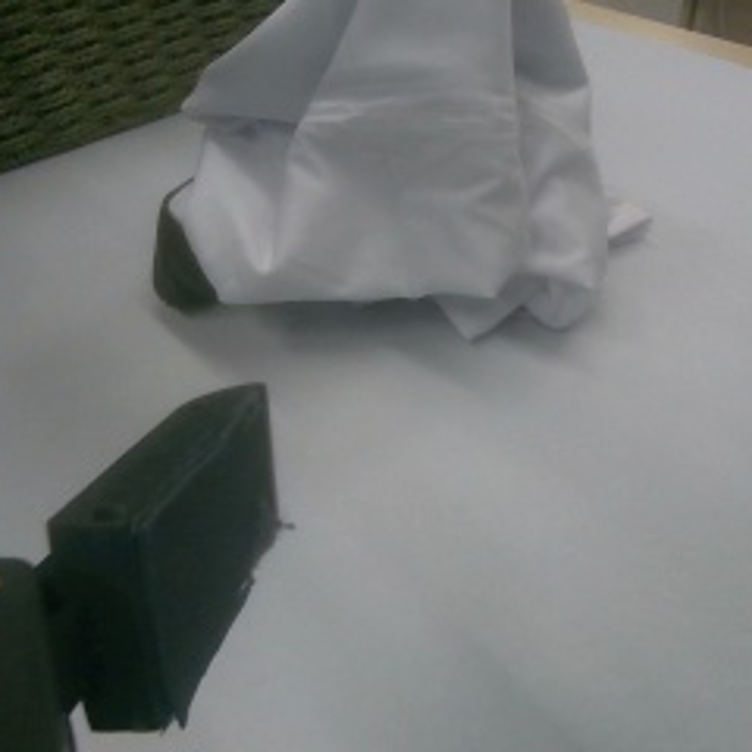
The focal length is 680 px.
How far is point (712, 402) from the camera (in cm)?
22.9
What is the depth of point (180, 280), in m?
0.253
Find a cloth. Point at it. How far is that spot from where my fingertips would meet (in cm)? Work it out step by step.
Where the fingertips would meet: pixel (522, 415), depth ~ 11.2 cm
Cloth: pixel (405, 161), depth ~ 21.7 cm
Ahead = object depth - fingertip depth = 21.7 - 11.2 = 10.5 cm
Right of the fingertips ~ -2.9 cm
Down from the fingertips ~ -7.5 cm
Total distance = sqrt(ahead**2 + right**2 + down**2) = sqrt(10.5**2 + (-2.9)**2 + (-7.5)**2) = 13.2 cm
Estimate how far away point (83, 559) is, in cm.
6.6
